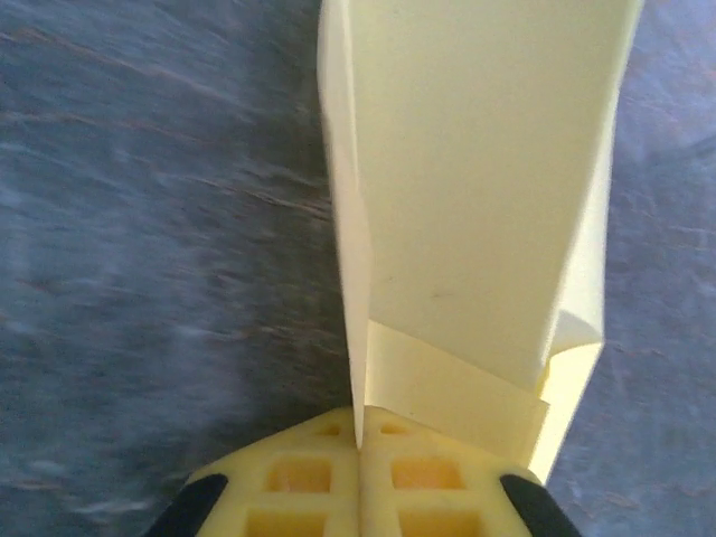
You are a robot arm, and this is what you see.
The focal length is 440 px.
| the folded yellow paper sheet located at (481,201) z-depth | 11.1 cm |
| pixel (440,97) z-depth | 11.6 cm |
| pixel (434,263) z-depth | 11.0 cm |
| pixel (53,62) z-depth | 7.9 cm |
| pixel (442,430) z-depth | 10.4 cm |
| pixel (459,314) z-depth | 10.8 cm |
